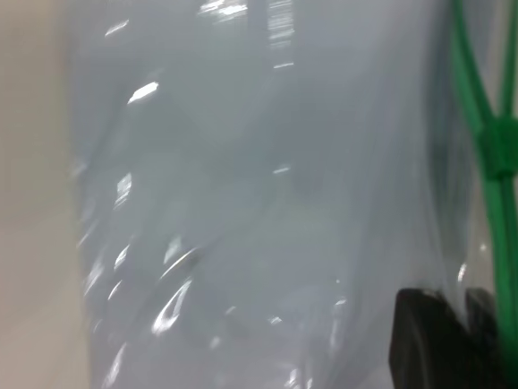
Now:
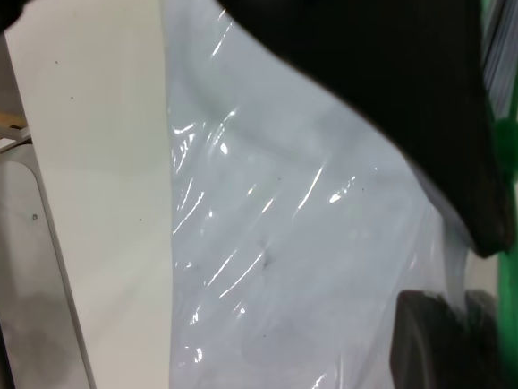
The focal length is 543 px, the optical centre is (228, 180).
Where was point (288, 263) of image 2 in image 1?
[216, 292]
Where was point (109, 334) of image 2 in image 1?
out of view
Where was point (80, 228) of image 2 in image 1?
out of view
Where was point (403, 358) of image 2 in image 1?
on the gripper
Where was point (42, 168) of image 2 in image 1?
out of view
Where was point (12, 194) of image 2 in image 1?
out of view
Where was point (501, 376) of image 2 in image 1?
on the gripper
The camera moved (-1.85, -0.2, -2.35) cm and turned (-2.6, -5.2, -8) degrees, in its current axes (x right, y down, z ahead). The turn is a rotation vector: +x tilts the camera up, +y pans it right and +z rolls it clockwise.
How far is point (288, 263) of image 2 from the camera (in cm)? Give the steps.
In image 1: (216, 292)
Lens distortion: small
Without the rotation = (216, 292) rotated by (2.6, 5.2, 8) degrees = (251, 267)
Shift in x = 251 - 288 = -37 px
Pixels from centre = 251 - 228 = 23 px
Depth = (focal length · move right - pixels from centre · move ahead) / shift = (543 · (-1.85) - 23 · (-2.35)) / (-37) = (-1004.55 - (-54.05)) / (-37) = -950.5 / (-37) = 25.7 cm
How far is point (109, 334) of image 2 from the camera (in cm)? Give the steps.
In image 1: out of view, so can't triangulate
Depth ≈ 32.3 cm
